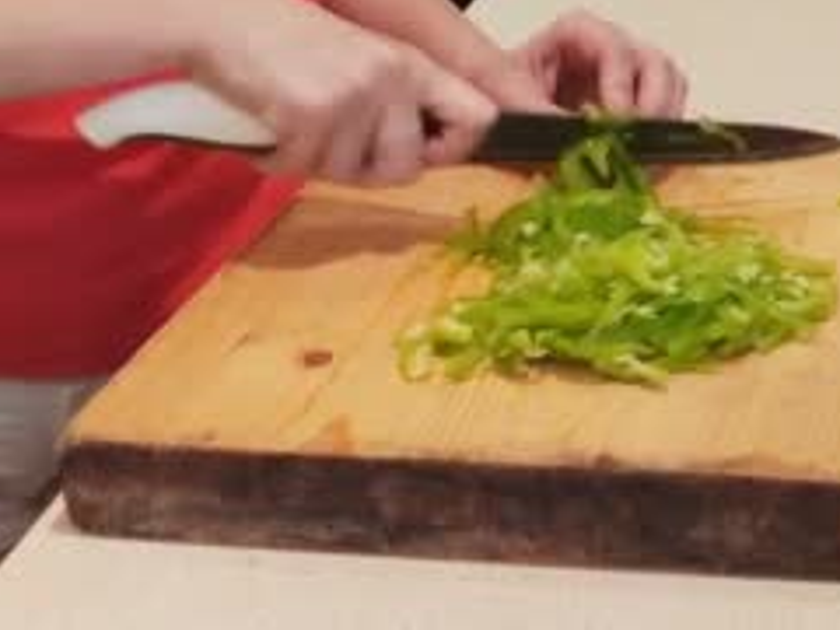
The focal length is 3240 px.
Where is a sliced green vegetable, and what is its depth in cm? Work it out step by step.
Position in the image: (617, 281)
Opposite edges: (400, 337), (831, 274)
Apparent size = √((831 - 400)² + (337 - 274)²) = 436 px
True size ≈ 20.3 cm
Distance = focal length · true size / apparent size = 3240 · 20.3 / 436 = 150.9 cm
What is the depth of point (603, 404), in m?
1.443
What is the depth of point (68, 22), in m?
1.514
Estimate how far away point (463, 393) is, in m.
1.448
